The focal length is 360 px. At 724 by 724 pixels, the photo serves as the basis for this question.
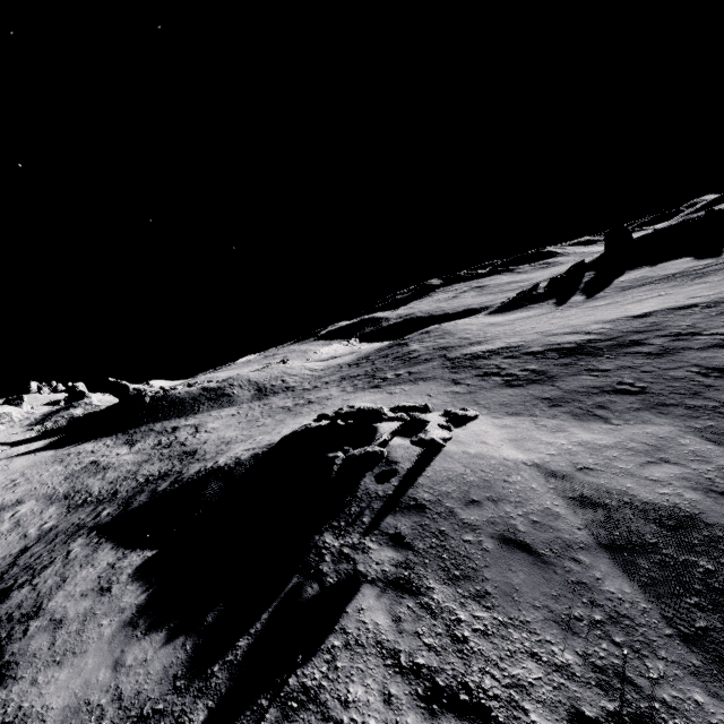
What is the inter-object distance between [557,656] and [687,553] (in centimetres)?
305

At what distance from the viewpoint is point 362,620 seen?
6.26 m

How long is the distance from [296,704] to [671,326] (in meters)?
19.5

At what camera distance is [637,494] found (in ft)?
24.8

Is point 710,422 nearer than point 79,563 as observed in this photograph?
Yes

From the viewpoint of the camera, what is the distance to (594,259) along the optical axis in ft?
172

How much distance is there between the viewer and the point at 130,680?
634cm

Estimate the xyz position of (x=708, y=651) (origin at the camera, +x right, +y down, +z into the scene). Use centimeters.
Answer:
(485, 404, 506)

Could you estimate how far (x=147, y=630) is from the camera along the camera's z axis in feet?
24.3

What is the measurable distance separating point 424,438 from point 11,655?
33.7ft

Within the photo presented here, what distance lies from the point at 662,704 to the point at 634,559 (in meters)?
2.22

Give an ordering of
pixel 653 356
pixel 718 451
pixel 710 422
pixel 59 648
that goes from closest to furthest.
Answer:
pixel 59 648 → pixel 718 451 → pixel 710 422 → pixel 653 356

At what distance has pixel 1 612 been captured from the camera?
9531 mm

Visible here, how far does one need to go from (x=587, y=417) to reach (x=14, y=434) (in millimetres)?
54027

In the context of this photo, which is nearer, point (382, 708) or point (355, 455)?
point (382, 708)

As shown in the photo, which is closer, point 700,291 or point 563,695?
point 563,695

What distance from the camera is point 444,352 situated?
24953mm

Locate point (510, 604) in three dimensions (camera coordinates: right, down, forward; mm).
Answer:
(2565, 4184, 6242)

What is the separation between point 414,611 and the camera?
6332mm

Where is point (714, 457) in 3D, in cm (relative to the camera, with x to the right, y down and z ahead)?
(789, 214, 810)

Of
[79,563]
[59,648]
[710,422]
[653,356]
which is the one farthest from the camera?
[653,356]

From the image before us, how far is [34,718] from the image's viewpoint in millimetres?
6188

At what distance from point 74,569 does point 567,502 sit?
45.0 feet
